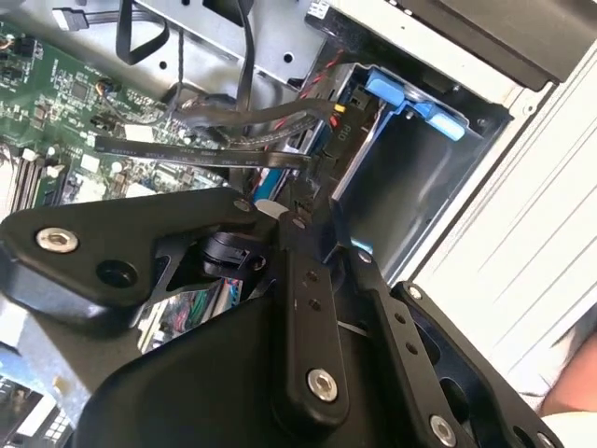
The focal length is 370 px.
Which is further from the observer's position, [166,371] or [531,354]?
[531,354]

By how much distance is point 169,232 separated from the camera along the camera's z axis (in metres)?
0.086

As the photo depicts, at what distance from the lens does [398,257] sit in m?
0.196

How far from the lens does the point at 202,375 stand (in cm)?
6.4

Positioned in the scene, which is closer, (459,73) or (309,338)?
(309,338)

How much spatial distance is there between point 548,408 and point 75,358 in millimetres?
684

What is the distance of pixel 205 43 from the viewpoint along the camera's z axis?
282mm

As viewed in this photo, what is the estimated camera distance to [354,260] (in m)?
0.115

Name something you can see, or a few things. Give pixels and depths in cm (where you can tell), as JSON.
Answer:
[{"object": "dark grey cage", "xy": [411, 177], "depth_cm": 22.4}, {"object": "flat black disk wire", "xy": [188, 155]}]

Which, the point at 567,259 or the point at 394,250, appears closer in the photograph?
the point at 394,250

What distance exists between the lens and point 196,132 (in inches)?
11.67

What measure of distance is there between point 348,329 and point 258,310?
0.023 meters

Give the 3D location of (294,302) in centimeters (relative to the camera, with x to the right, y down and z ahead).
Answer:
(-0.1, 1.7, 8.1)

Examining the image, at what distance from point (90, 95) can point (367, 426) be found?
1.026 feet

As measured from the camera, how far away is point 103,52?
0.284 m

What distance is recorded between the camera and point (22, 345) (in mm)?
66

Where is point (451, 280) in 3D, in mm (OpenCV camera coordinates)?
(158, 59, 377)

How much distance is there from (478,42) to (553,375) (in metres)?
0.611
